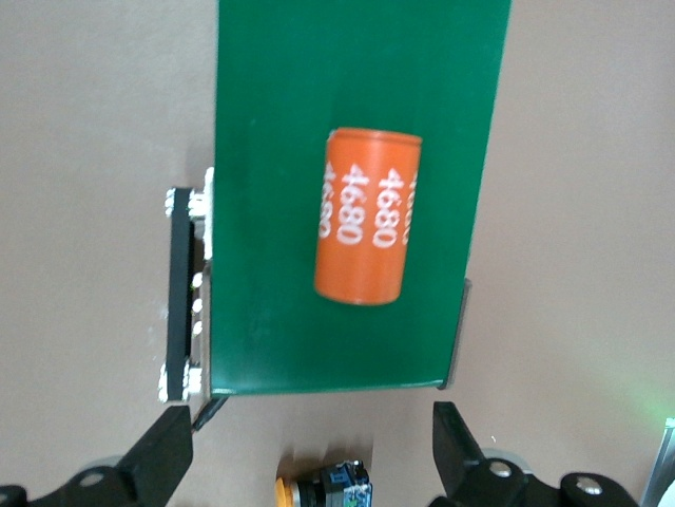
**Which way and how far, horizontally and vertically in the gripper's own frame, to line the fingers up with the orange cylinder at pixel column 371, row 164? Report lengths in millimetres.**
right by 25 / up by 103

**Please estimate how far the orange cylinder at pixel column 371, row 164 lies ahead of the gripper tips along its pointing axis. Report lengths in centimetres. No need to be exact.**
3

